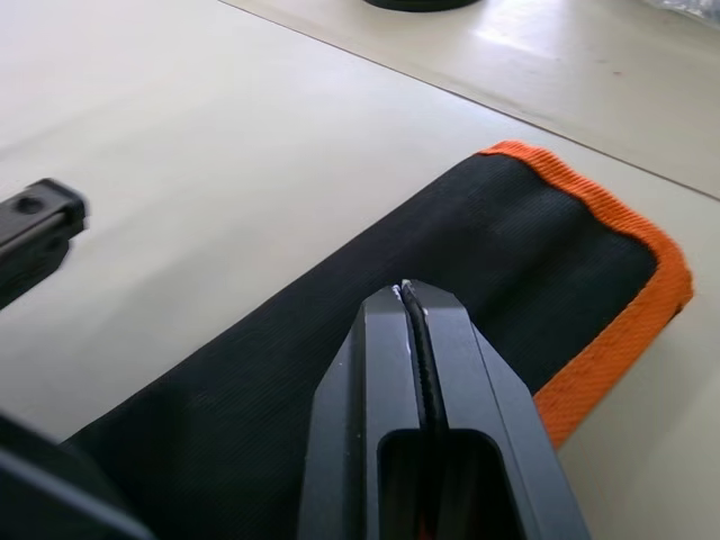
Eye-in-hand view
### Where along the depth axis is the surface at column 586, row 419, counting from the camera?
Estimated at 100 mm.

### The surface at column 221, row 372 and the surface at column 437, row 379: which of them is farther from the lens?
I'd go with the surface at column 221, row 372.

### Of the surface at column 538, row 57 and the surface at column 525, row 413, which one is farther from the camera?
The surface at column 538, row 57 sits farther back.

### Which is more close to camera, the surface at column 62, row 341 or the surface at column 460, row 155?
The surface at column 62, row 341 is in front.

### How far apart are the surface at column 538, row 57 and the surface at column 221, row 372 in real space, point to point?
That's roughly 199 mm.

